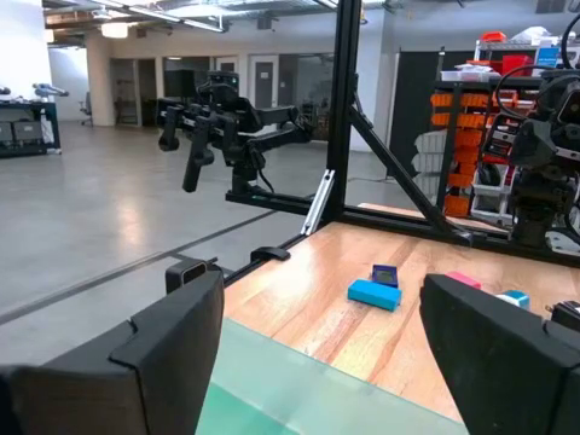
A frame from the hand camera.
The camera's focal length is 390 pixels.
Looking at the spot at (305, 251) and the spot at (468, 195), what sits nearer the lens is the spot at (305, 251).
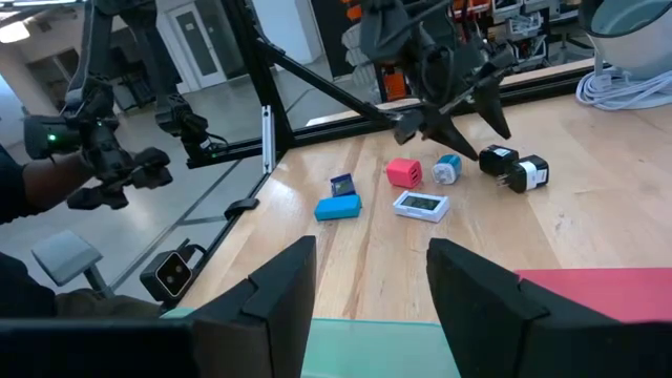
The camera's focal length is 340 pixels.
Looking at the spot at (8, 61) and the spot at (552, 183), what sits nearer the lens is the spot at (552, 183).
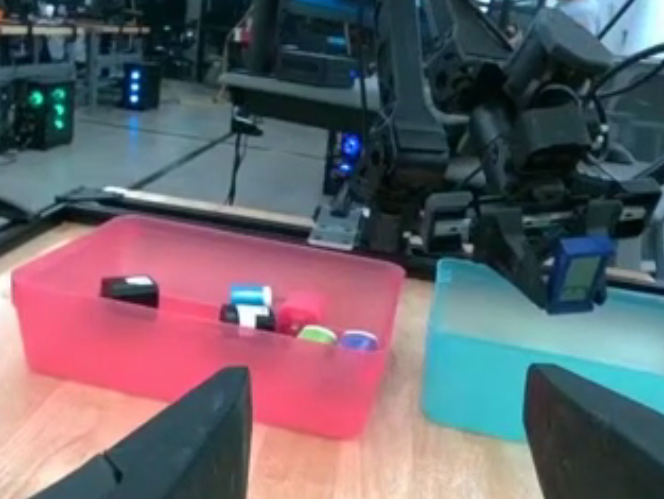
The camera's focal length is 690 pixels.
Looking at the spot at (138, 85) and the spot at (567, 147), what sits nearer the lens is the spot at (567, 147).
